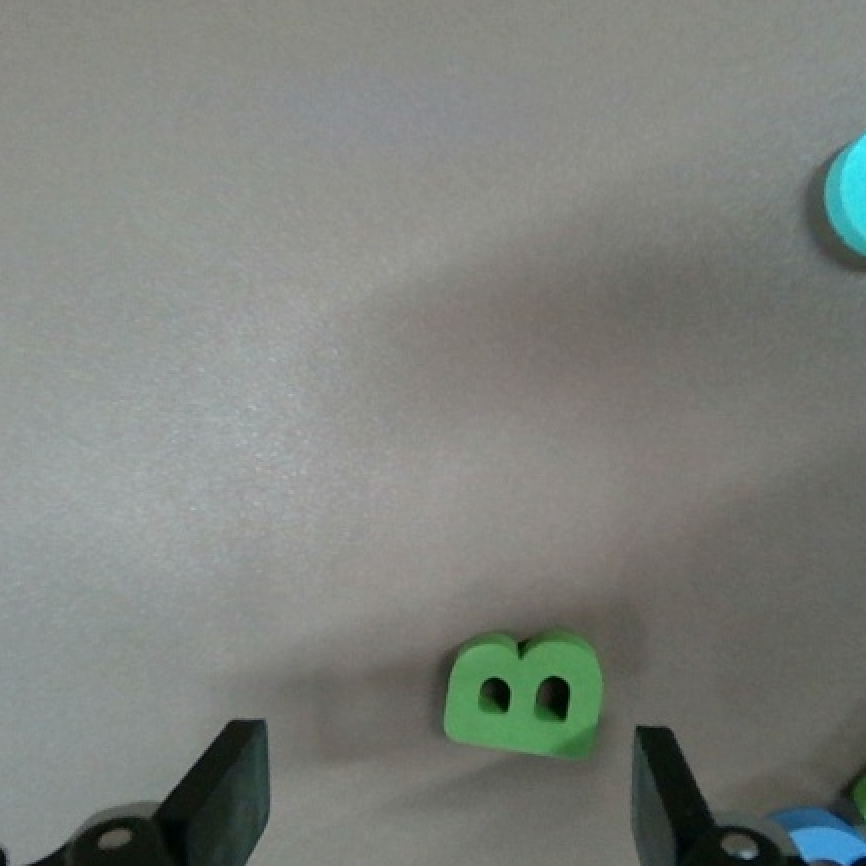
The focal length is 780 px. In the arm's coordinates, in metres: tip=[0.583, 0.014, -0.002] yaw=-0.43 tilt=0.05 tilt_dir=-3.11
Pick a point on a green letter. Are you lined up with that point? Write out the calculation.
Green letter: at (495, 709)
Where the gripper would land: (450, 769)
Gap right in the picture ≈ 0.010 m
Gap up in the picture ≈ 0.016 m
Picture right, in the arm's axes = (cos(yaw), sin(yaw)) = (cos(-0.43), sin(-0.43)) = (0.909, -0.417)
Picture up, in the arm's axes = (-sin(yaw), cos(yaw)) = (0.417, 0.909)
Move = gap right × picture right + gap up × picture up = 0.010 × (0.909, -0.417) + 0.016 × (0.417, 0.909) = (0.016, 0.010) m
Target = tip + move = (0.583, 0.014) + (0.016, 0.010) = (0.599, 0.024) m
Distance to move = √(0.016² + 0.010²) = 0.019 m
Lined up (within 0.02 m)? 0.019 < 0.02, so yes
